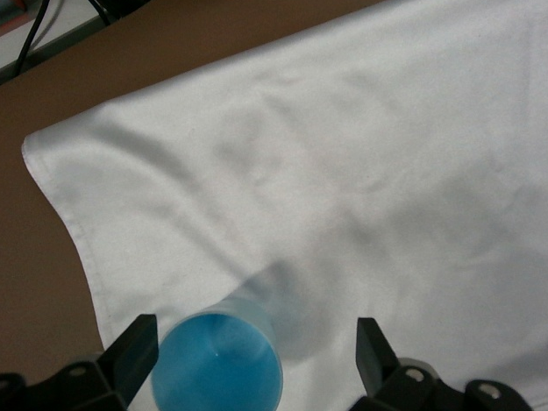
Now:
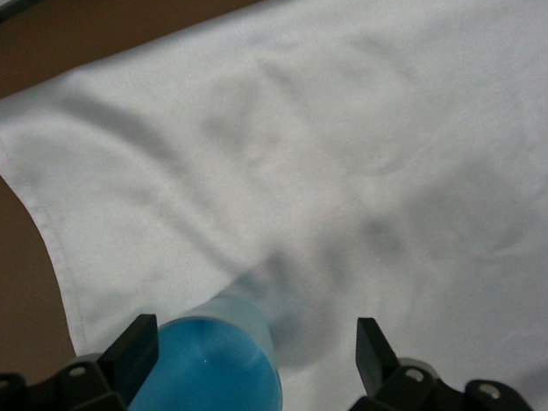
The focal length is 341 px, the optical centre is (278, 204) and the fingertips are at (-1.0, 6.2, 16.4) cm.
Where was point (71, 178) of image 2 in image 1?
[102, 195]
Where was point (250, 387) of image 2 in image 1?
[255, 376]
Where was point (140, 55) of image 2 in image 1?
[162, 90]
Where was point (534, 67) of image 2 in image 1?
[501, 100]
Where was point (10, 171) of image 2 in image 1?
[52, 189]
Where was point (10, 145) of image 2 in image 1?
[53, 167]
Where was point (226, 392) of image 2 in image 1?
[235, 380]
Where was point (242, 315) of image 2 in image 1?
[249, 314]
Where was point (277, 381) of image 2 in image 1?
[280, 372]
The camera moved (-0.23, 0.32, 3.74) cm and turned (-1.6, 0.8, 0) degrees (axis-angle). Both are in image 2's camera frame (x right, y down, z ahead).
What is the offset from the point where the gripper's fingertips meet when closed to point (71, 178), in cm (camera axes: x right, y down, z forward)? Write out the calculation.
In image 1: (102, 195)
Lens distortion: small
Corrected for the turn = (102, 195) rotated by (1.6, -0.8, 0) degrees = (96, 185)
Disparity in x = 96 - 71 = 25 px
Pixels from centre = 96 - 278 = -182 px
Depth = (focal length · move right - pixels from centre · move ahead) / disparity = (341 · (-0.23) - (-182) · 3.74) / 25 = (-78.43 - (-680.68)) / 25 = 602.25 / 25 = 24.1 cm
Right of the camera ≈ -14.8 cm
Down from the camera ≈ -1.9 cm
Offset = (right, down, depth) - fingertips = (-14.8, -1.9, 24.1) - (-1.0, 6.2, 16.4) = (-13.8, -8.1, 7.7) cm
Would closing now pinch that exact spot? no
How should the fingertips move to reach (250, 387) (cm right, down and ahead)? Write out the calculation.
In image 1: (255, 376)
Lens distortion: small
Corrected for the turn = (255, 376) rotated by (1.6, -0.8, 0) degrees = (251, 364)
Disparity in y = 364 - 387 = -23 px
Pixels from centre = 364 - 204 = 160 px
Depth = (focal length · move down - pixels from centre · move ahead) / disparity = (341 · 0.32 - 160 · 3.74) / (-23) = (109.12 - 598.4) / (-23) = -489.28 / (-23) = 21.3 cm
Right of the camera ≈ -1.8 cm
Down from the camera ≈ 11.6 cm
Offset = (right, down, depth) - fingertips = (-1.8, 11.6, 21.3) - (-1.0, 6.2, 16.4) = (-0.8, 5.4, 4.9) cm
Would closing now pinch that exact spot? no
